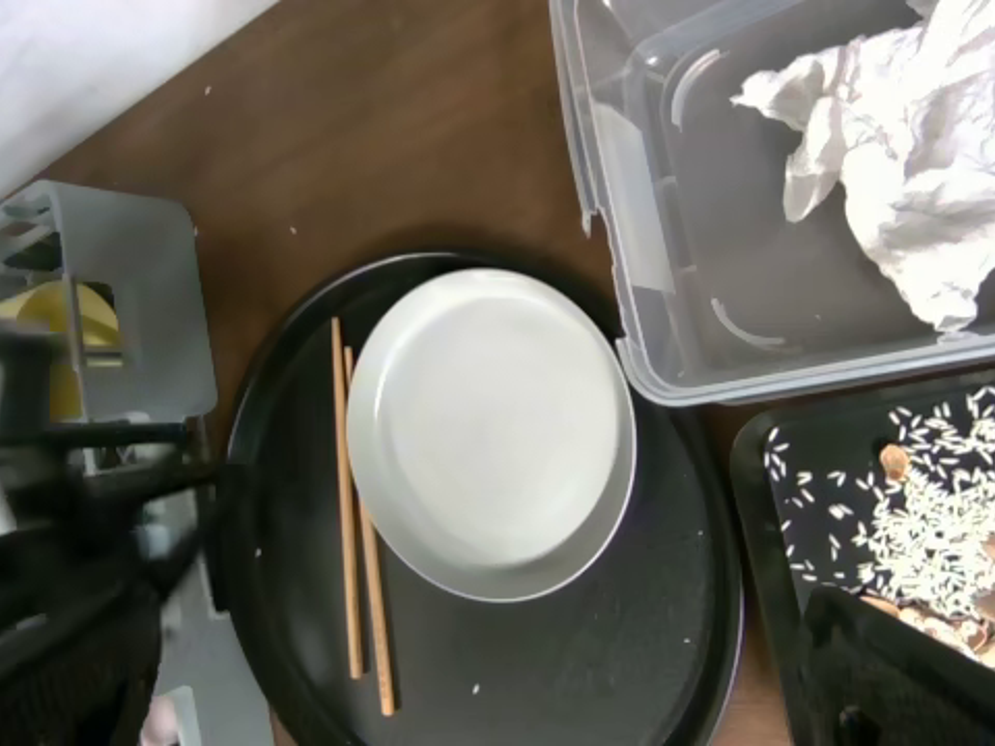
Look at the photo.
- How far should the hand move laterally to line up with the black rectangular tray at pixel (838, 427) (metres)? Roughly is fine. Just the number. Use signs: + is left.
= -0.17
- Compute the x-y correction (tool frame, no approach) needed to point the gripper at the white tissue at pixel (944, 112). (in metres) Roughly is fine. Just the number. Positive means left and down.
= -0.18, -0.06
- what is distance of the plate at pixel (492, 438) to the camera
(in metres) Roughly is fine. Just the number.
= 0.39
